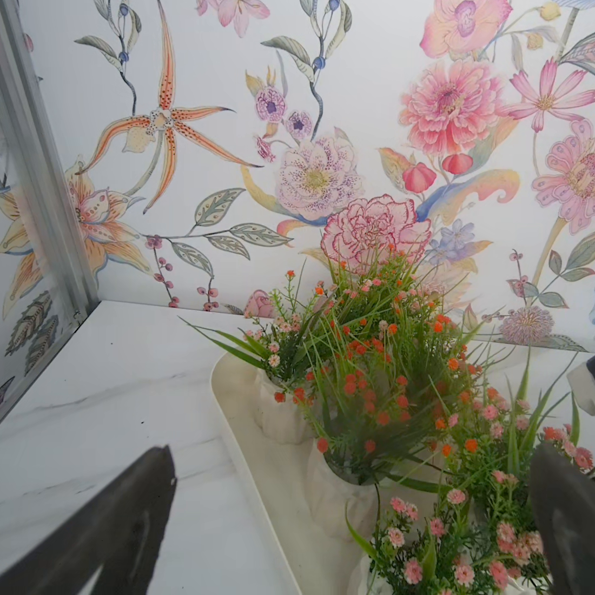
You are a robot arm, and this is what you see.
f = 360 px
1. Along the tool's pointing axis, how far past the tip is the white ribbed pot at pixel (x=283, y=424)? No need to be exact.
23 centimetres
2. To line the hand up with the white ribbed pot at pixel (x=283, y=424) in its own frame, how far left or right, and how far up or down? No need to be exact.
Left: 8 centimetres; down: 25 centimetres
